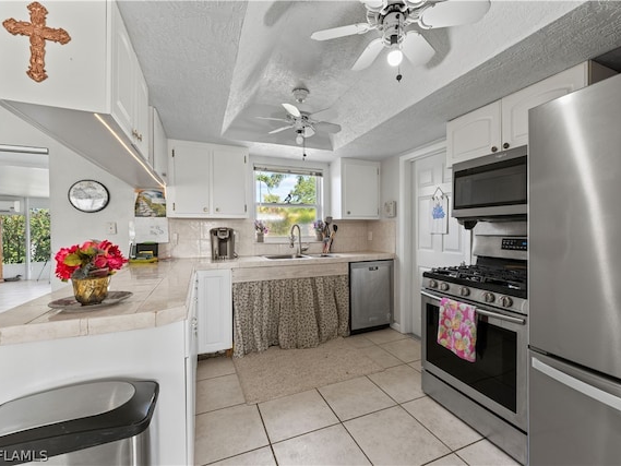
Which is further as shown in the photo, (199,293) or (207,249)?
(207,249)

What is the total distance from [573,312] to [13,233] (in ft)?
16.1

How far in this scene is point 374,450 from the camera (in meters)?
1.57

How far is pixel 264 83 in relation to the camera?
2322 millimetres

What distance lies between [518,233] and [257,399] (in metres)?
2.27

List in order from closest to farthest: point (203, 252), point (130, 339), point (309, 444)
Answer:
point (130, 339), point (309, 444), point (203, 252)

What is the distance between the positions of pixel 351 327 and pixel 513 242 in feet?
6.35

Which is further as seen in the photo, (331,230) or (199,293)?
(331,230)

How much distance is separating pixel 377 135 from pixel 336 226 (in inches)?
56.8

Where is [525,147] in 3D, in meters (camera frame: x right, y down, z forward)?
(1.35, -0.53, 1.67)

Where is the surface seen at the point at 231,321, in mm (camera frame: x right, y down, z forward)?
(-777, 881, 2778)

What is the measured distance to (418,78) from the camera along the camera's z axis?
1886mm

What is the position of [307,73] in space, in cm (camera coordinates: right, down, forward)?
(-2, -125, 217)

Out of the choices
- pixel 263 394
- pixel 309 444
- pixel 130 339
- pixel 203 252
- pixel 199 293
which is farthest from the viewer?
pixel 203 252

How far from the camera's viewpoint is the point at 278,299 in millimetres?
2943

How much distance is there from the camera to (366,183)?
367 centimetres

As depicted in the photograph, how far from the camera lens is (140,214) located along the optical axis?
2.85 metres

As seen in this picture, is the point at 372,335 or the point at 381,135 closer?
the point at 381,135

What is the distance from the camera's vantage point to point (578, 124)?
1.09 metres

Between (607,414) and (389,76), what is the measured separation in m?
2.24

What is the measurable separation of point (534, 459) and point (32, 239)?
4732 millimetres

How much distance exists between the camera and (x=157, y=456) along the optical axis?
108 cm

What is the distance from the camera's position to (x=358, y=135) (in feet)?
9.01
